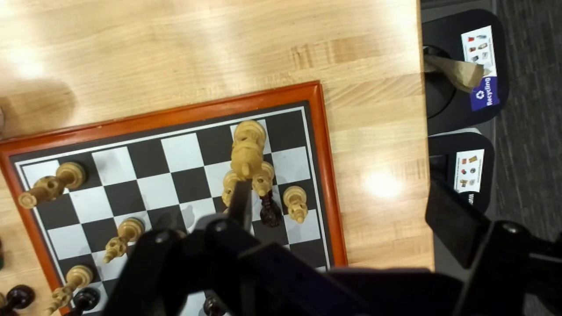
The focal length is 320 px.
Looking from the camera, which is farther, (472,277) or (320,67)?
(320,67)

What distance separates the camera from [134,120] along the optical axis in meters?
0.360

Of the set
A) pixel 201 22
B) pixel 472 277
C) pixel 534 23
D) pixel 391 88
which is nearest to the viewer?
pixel 472 277

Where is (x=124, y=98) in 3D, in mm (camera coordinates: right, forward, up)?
(-178, 366, 69)

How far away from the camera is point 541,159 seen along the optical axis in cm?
157.0

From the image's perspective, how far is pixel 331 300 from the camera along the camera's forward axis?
7.2 cm

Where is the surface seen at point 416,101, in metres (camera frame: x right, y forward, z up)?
(0.160, 0.385, 0.069)

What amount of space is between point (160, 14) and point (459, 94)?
0.817 m

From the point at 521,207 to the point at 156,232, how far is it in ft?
6.481

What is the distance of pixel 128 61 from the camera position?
0.357 m

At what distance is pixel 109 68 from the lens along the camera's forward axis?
0.358 metres

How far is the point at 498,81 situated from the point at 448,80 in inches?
5.01

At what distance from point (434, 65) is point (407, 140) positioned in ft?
2.024

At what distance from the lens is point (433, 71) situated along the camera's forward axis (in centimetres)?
89.3

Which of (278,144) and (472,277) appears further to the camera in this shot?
(278,144)

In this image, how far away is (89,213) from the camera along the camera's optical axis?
0.373m

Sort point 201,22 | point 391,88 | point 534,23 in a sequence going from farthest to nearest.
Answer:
1. point 534,23
2. point 391,88
3. point 201,22

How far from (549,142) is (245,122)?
5.855 ft

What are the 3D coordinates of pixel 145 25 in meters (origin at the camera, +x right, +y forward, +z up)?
(-0.149, 0.351, 0.146)

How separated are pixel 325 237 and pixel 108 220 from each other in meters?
0.258

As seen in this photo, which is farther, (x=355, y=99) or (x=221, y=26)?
(x=355, y=99)

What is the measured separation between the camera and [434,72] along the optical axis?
892mm

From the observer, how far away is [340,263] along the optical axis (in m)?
0.409
